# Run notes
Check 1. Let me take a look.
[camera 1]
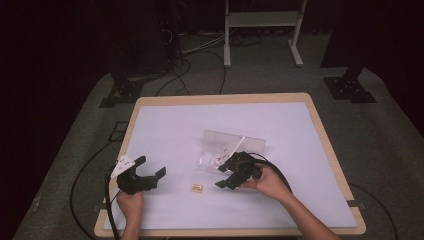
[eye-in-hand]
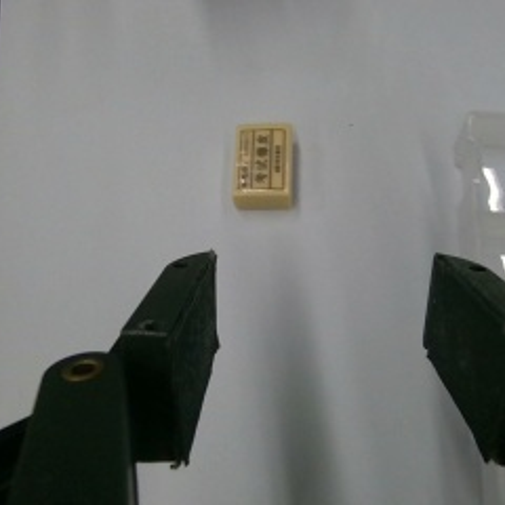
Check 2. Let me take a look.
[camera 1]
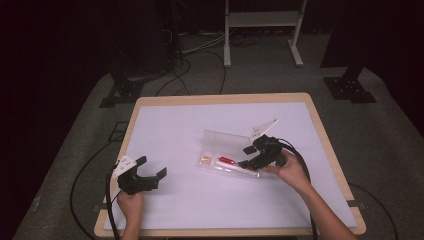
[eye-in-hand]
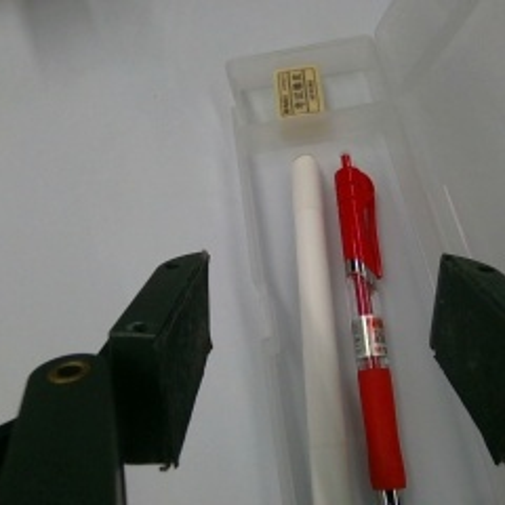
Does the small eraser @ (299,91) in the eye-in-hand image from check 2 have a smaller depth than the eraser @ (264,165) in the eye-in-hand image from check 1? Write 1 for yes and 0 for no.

0

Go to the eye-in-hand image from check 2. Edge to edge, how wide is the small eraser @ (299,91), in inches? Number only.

0.8

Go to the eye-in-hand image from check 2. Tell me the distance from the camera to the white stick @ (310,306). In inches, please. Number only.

7.1

